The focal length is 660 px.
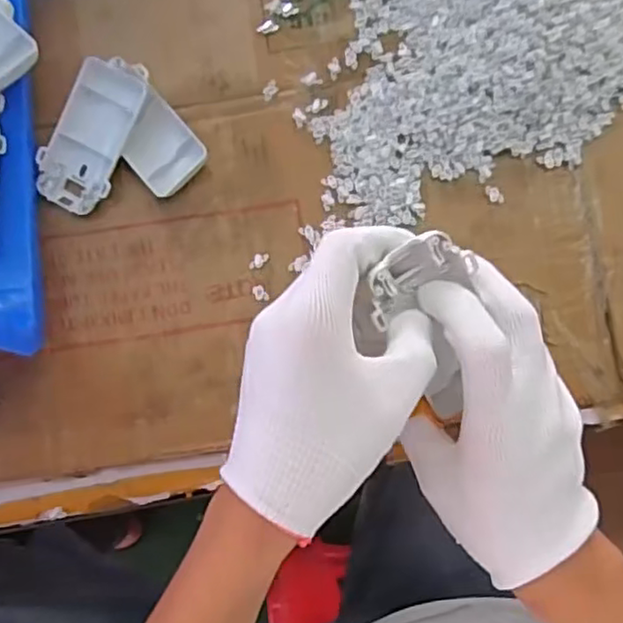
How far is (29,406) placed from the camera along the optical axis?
424mm

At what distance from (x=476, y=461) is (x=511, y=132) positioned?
231 millimetres

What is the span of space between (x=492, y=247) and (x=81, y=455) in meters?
0.299

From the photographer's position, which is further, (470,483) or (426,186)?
(426,186)

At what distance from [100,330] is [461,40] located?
30.0 cm

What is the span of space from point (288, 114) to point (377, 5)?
0.311ft

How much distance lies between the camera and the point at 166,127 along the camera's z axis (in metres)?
0.431

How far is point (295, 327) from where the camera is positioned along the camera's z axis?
282 millimetres

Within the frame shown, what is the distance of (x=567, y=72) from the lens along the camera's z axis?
1.403 ft

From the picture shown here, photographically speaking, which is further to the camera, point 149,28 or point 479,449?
point 149,28

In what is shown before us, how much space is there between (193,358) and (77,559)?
35.3 cm

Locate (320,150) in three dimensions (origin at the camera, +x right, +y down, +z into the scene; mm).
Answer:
(5, -107, 444)

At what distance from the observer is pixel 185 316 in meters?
0.430

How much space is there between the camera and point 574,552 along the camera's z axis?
0.311 m

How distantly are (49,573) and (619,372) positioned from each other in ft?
1.742

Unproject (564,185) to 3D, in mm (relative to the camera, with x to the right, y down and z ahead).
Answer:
(161, -80, 439)

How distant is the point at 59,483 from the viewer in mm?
416

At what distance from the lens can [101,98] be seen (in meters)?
0.423

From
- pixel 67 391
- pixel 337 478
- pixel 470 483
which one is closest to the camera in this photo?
pixel 337 478

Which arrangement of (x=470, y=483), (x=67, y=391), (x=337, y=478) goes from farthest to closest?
(x=67, y=391) > (x=470, y=483) > (x=337, y=478)

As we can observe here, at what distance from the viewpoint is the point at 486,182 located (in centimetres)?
43.9

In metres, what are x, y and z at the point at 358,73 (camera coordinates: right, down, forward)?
(0.030, -0.159, 0.451)

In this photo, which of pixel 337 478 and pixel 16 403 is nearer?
pixel 337 478
